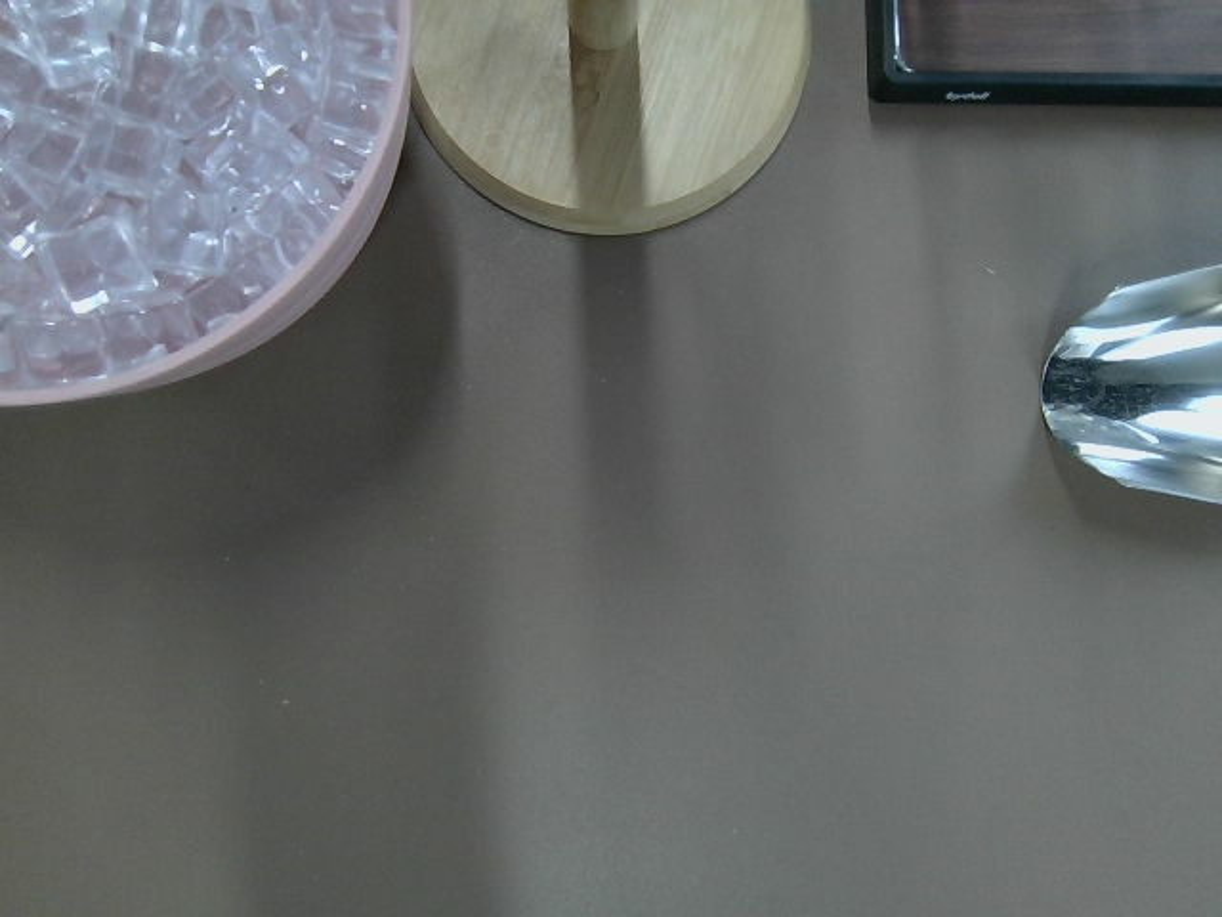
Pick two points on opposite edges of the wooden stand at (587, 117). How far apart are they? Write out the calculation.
Physical size ≈ 13.6 cm
Opposite edges: (419, 117), (791, 117)
Size in pixels = 791 - 419 = 372 px
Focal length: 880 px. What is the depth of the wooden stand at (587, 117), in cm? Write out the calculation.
Depth = focal length · physical size / size in pixels = 880 · 13.6 / 372 = 32.2 cm
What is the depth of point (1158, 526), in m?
0.328
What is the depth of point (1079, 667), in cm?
32.4
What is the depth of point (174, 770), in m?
0.308
